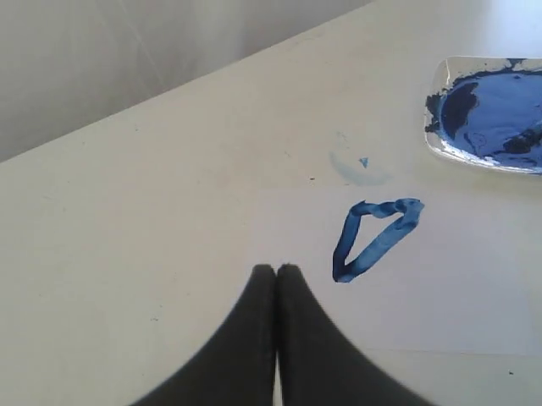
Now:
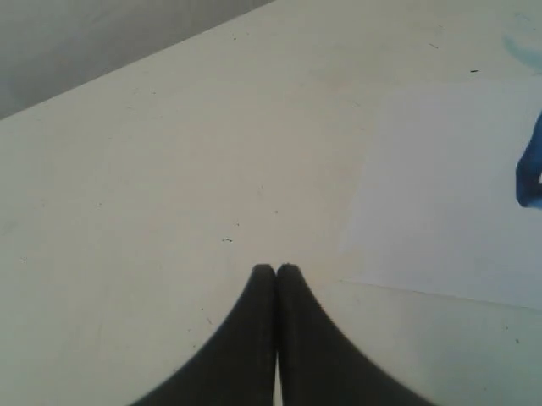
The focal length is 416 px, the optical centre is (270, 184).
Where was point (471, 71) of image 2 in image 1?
[310, 179]
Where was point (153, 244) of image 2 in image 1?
[95, 328]
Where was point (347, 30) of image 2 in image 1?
[228, 131]
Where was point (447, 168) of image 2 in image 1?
[296, 256]
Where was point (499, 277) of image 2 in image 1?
hidden
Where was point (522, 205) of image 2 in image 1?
[335, 281]
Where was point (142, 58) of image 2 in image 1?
[47, 141]
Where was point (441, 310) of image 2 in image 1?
hidden
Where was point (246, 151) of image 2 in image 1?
[159, 242]
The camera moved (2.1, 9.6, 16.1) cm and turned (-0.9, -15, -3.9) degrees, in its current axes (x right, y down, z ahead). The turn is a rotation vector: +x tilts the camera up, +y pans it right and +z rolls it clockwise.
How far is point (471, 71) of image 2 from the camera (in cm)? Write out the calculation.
Match in image 1: (310, 179)
Lens distortion: small
Corrected for the turn = (310, 179) rotated by (0.9, 15, 3.9) degrees = (426, 179)
Disparity in y = 179 - 71 = 108 px
Pixels from centre = 179 - 184 = -5 px
Depth = (focal length × move down - pixels from centre × move ahead) / disparity = (416 × 9.6 - (-5) × 16.1) / 108 = (3993.6 - (-80.5)) / 108 = 4074.1 / 108 = 37.7 cm
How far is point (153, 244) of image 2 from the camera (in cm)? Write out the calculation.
Match in image 1: (95, 328)
Lens distortion: small
Corrected for the turn = (95, 328) rotated by (0.9, 15, 3.9) degrees = (205, 303)
Disparity in y = 303 - 244 = 59 px
Pixels from centre = 303 - 184 = 119 px
Depth = (focal length × move down - pixels from centre × move ahead) / disparity = (416 × 9.6 - 119 × 16.1) / 59 = (3993.6 - 1915.9) / 59 = 2077.7 / 59 = 35.2 cm
